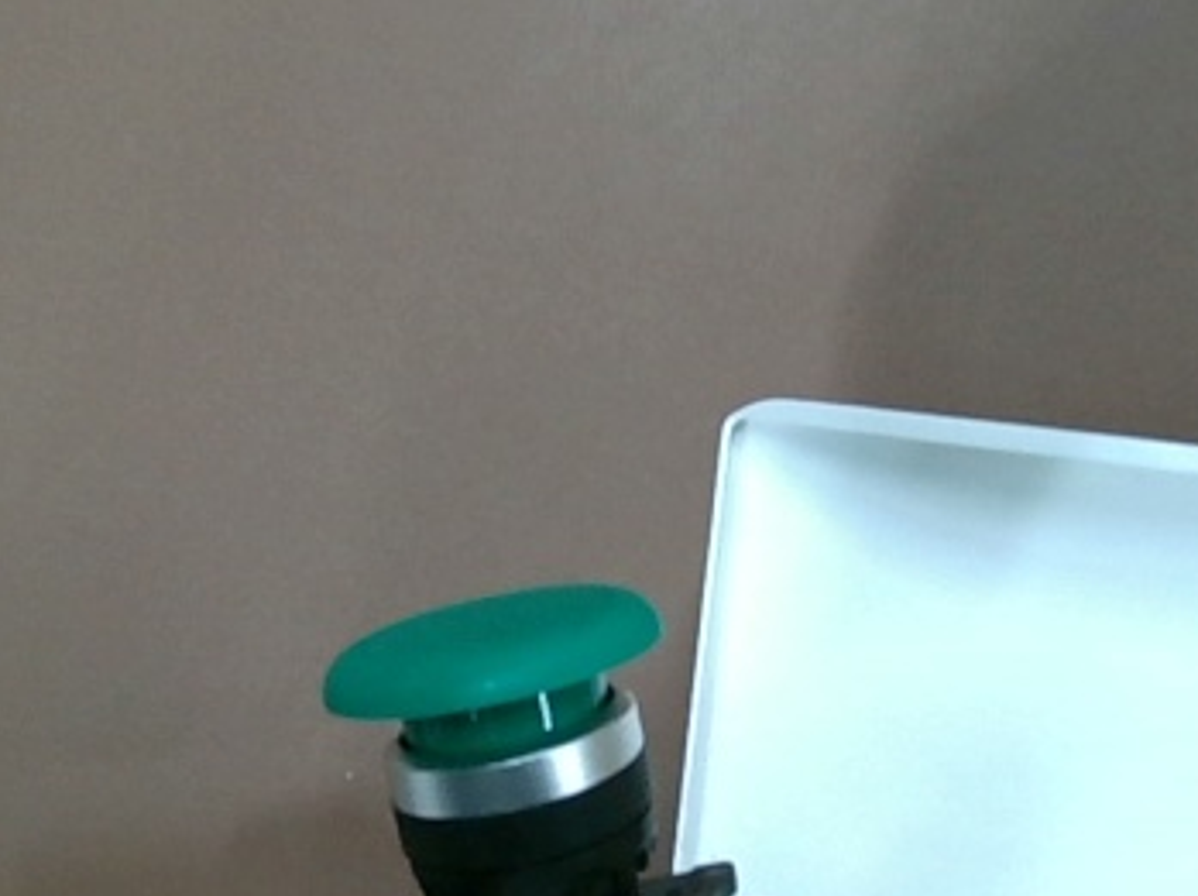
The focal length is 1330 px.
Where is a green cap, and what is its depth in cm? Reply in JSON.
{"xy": [492, 650], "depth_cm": 14.4}
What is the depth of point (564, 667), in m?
0.144
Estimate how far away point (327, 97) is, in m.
0.363
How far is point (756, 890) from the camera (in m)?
0.325
